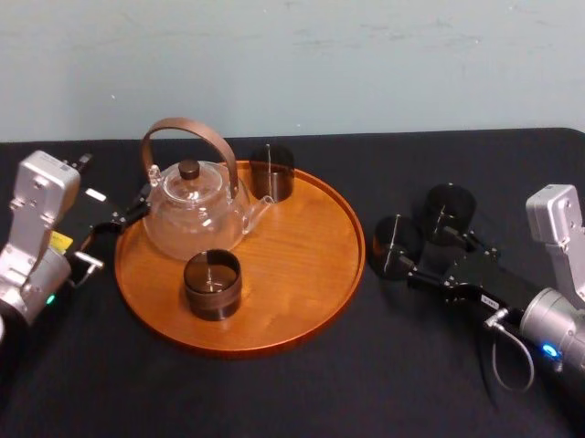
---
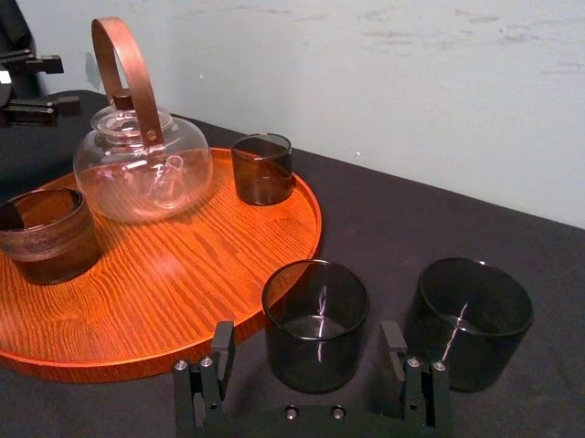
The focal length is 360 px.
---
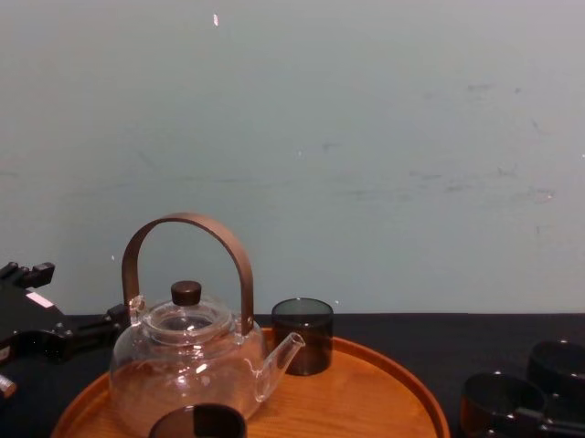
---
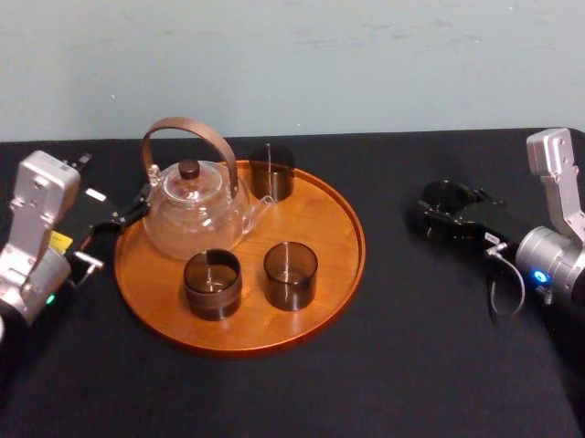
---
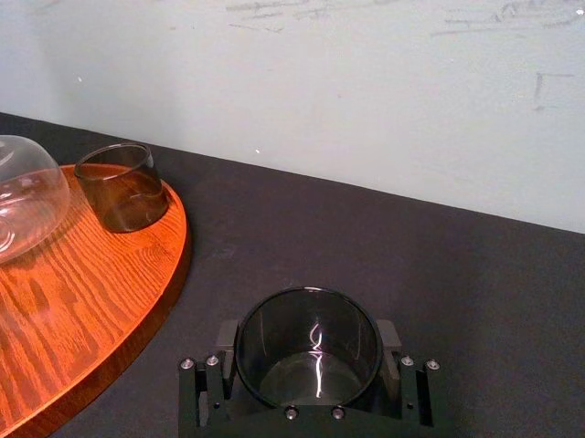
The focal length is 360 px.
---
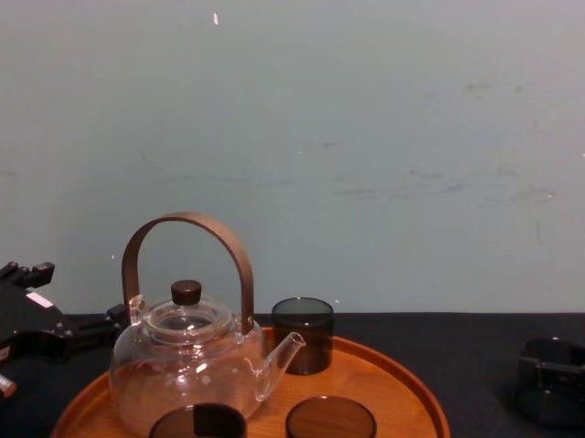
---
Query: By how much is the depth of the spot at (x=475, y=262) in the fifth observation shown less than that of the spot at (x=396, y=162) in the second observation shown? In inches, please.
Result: 7.5
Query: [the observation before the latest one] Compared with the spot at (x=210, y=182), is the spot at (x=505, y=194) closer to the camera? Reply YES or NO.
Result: YES
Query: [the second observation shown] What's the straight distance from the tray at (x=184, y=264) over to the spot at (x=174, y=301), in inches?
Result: 1.7
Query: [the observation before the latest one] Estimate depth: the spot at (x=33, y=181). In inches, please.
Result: 12.2
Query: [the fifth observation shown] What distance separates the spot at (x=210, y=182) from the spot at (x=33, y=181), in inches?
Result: 6.4
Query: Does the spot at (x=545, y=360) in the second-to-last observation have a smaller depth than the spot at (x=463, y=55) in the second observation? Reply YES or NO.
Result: YES
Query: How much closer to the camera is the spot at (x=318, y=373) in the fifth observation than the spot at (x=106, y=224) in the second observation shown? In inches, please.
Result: 7.4
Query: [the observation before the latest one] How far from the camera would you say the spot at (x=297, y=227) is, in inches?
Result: 12.8
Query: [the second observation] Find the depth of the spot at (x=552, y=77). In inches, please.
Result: 13.1
